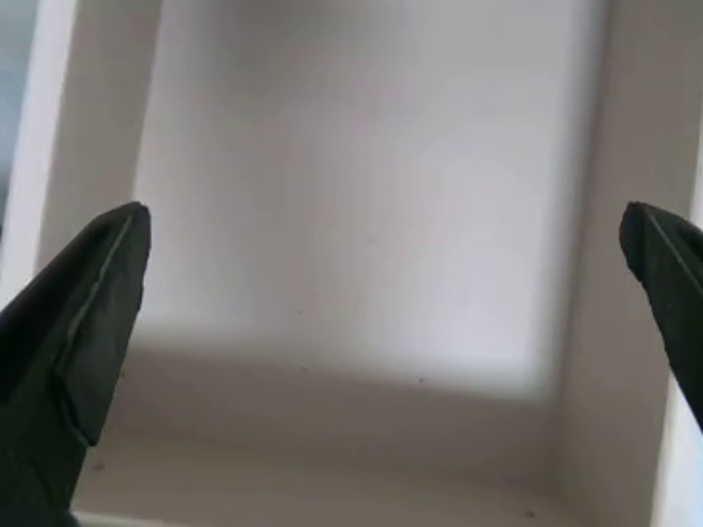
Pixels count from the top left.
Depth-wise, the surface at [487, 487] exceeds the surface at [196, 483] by 6.8cm.
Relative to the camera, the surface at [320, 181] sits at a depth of 43.3cm.
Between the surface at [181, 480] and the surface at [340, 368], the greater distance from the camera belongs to the surface at [340, 368].
